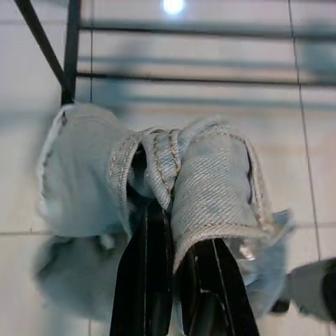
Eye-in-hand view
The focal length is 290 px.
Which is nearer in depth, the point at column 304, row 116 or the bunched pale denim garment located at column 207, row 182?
bunched pale denim garment located at column 207, row 182
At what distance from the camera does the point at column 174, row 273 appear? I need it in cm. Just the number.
7.4
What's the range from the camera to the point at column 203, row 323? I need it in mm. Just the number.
66
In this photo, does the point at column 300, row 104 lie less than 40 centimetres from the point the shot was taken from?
No
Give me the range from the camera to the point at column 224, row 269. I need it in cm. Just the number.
7.1
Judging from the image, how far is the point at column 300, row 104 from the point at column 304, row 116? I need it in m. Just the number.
0.034
